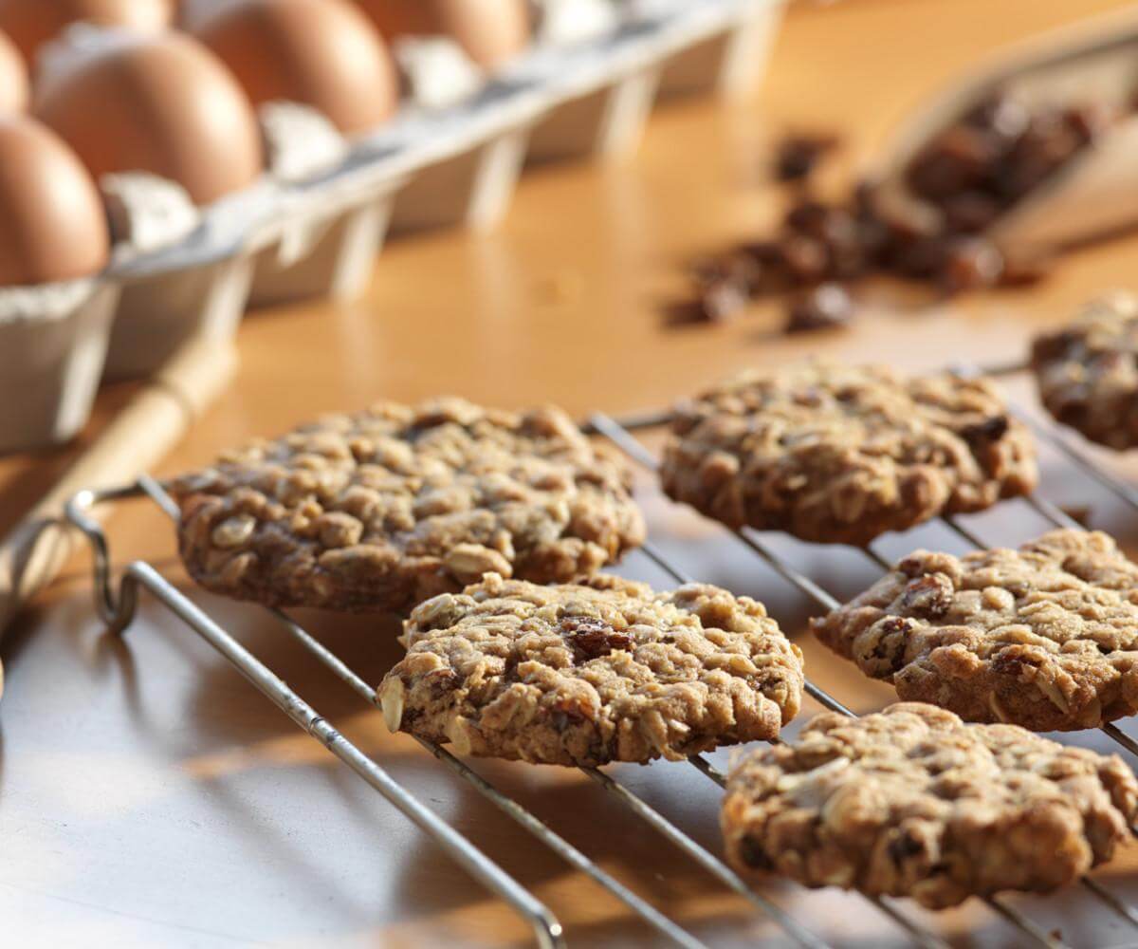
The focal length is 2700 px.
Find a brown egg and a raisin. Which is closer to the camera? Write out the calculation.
Brown egg: pixel (156, 113), depth ≈ 51.5 cm
Raisin: pixel (592, 637), depth ≈ 38.6 cm
Comparison: 38.6 < 51.5
Closer to the camera: raisin
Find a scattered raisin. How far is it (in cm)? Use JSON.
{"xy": [801, 155], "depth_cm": 63.9}
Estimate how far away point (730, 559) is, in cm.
45.7
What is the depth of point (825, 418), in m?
0.450
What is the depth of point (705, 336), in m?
0.561
